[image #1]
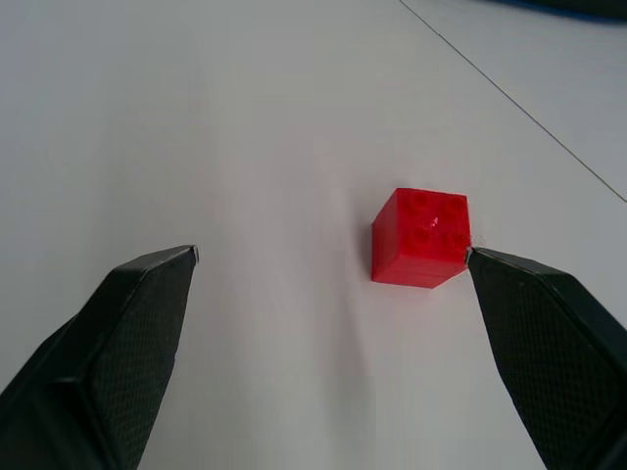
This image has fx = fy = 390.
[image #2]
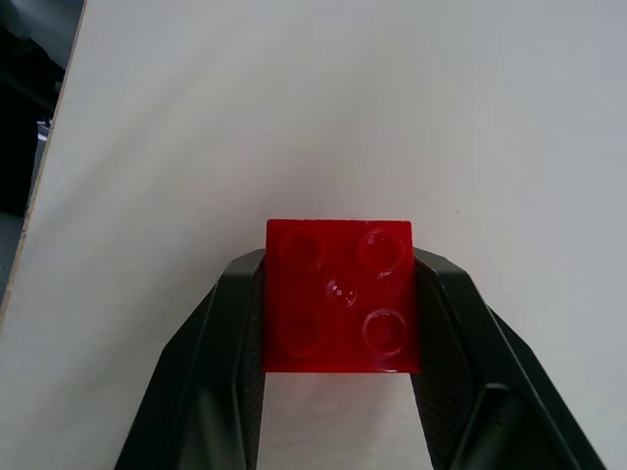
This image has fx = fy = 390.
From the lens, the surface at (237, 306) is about 6.7 cm away.
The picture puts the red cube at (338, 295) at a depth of 7.9 cm.
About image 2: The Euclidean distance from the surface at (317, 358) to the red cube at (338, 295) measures 1.3 cm.
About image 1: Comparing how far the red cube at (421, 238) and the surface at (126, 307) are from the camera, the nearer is the surface at (126, 307).
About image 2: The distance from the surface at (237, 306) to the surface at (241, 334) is 0.6 cm.
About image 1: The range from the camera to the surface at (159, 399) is 7.5 cm.
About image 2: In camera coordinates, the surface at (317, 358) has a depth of 7.6 cm.
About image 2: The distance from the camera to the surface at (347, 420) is 8.7 cm.
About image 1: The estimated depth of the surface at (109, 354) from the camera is 5.8 cm.
